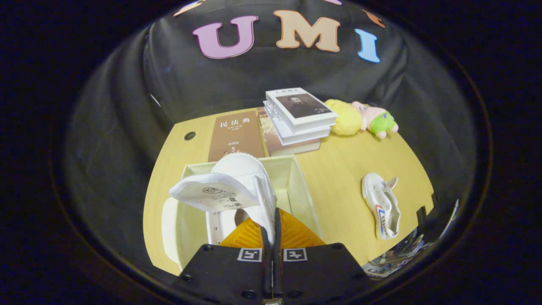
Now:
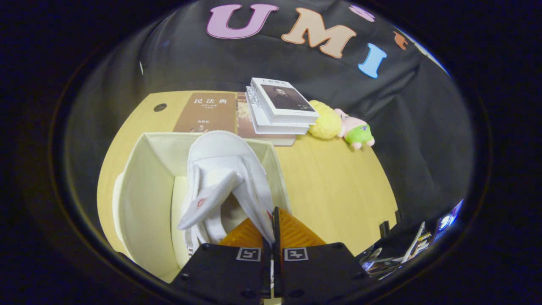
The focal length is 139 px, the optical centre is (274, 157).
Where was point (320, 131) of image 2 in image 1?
[342, 129]
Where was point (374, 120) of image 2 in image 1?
[393, 103]
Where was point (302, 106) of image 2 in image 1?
[319, 110]
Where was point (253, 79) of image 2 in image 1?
[267, 93]
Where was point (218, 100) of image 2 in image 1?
[241, 120]
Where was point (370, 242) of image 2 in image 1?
[408, 230]
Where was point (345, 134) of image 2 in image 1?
[368, 126]
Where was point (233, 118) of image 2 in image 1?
[260, 135]
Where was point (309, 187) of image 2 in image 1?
[342, 185]
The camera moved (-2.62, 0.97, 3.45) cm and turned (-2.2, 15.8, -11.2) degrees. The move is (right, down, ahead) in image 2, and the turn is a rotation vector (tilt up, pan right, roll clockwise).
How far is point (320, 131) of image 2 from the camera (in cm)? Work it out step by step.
Same point in image 1: (342, 129)
Lens distortion: too large to triangulate
Estimated depth ~ 46.6 cm
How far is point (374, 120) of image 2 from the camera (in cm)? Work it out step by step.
Same point in image 1: (393, 103)
Lens distortion: too large to triangulate
Estimated depth ~ 89.7 cm
